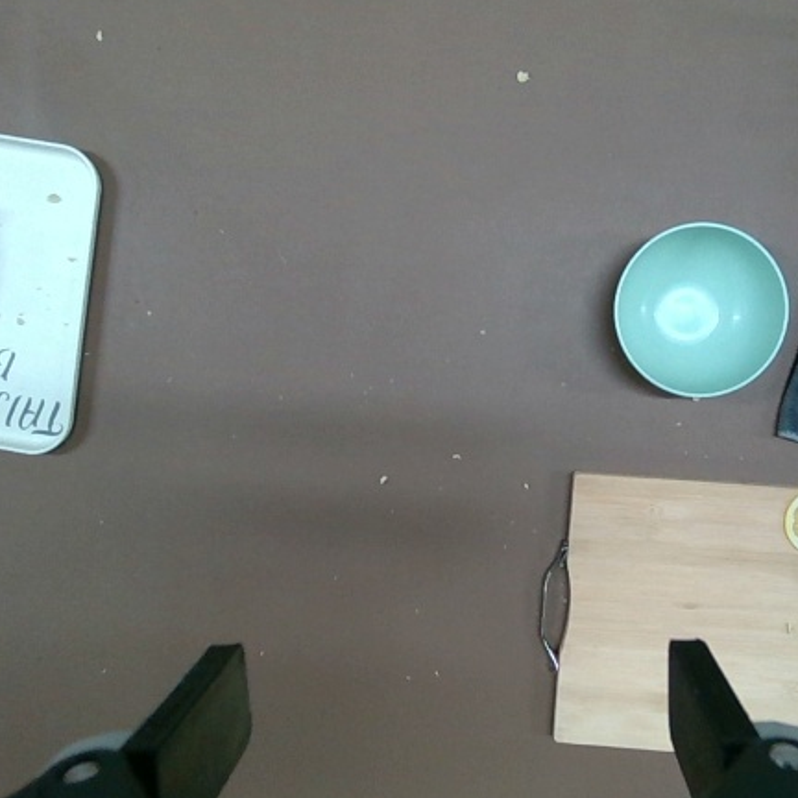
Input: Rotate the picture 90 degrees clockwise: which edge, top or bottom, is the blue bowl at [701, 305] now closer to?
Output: bottom
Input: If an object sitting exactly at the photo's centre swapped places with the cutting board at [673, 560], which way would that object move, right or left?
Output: right
